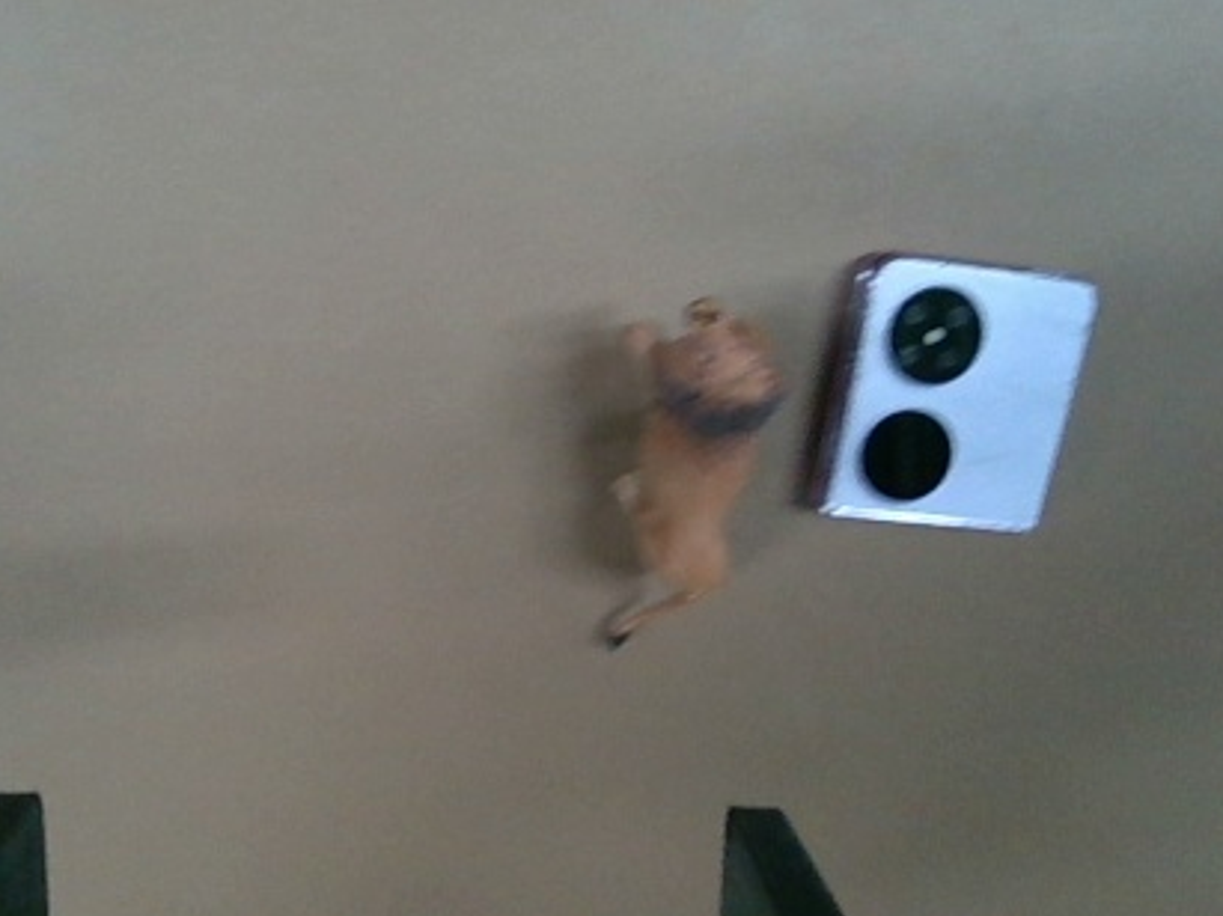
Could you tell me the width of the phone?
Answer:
7.5 centimetres
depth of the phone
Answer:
35.3 centimetres
